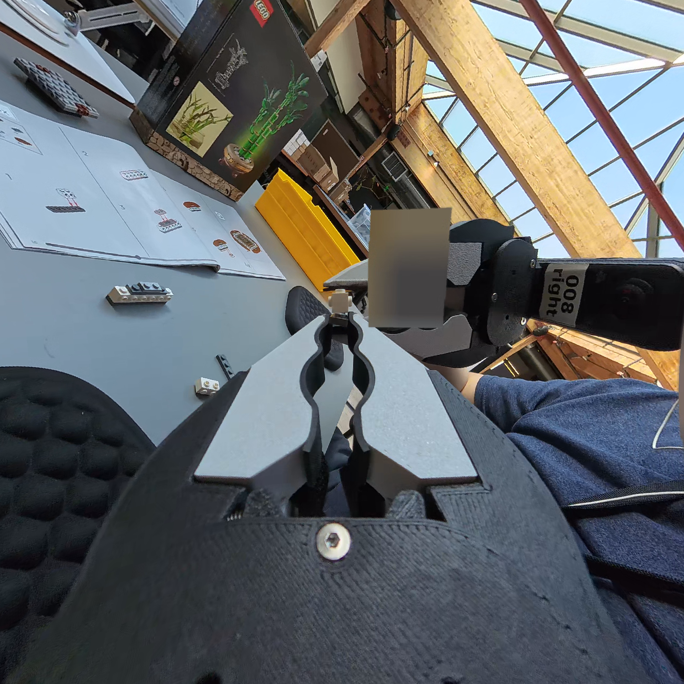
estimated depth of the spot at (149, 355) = 21.6 cm
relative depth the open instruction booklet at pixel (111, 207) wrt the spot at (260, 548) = 23.1 cm
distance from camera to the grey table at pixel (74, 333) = 18.2 cm
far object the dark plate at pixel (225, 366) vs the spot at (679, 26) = the spot at (679, 26)
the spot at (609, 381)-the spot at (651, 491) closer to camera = the spot at (651, 491)
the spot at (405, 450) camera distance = 7.0 cm
